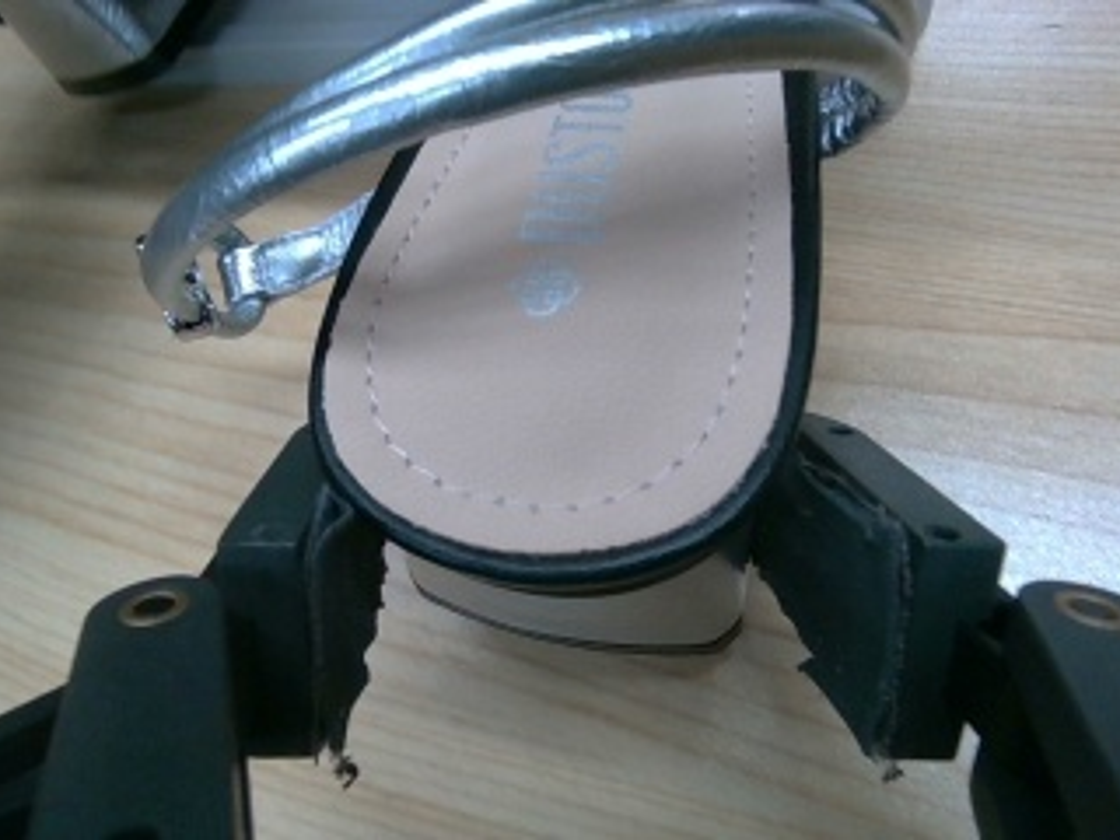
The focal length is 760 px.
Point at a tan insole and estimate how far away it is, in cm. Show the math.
Position in the image: (554, 358)
Edges: (335, 341), (788, 303)
Apparent size = √((788 − 335)² + (341 − 303)²) = 455 px
Real size ≈ 4.9 cm
Depth = focal length × real size ÷ apparent size = 760 × 4.9 ÷ 455 = 8.2 cm
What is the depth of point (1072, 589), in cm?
6.5
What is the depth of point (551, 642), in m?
0.127
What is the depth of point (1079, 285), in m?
0.127
